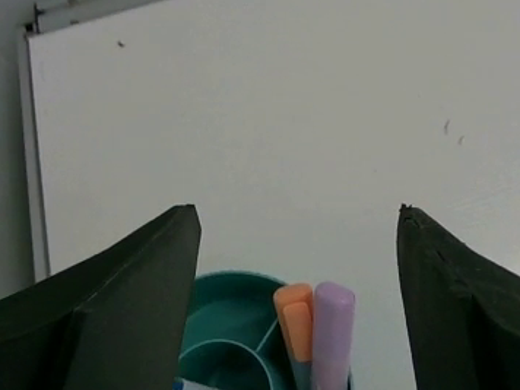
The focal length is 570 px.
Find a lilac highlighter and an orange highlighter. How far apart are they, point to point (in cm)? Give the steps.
Lilac highlighter: pixel (333, 323), depth ≈ 30.9 cm
Orange highlighter: pixel (294, 298), depth ≈ 32.8 cm
Gap in the image plane ≈ 2.4 cm
Depth gap = 32.8 - 30.9 = 1.9 cm
Straight-line distance = √(gap in the image plane² + depth gap²) = √(2.4² + 1.9²) = 3.1 cm
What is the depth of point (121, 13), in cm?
56.3
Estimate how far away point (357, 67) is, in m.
0.518
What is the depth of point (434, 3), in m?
0.540
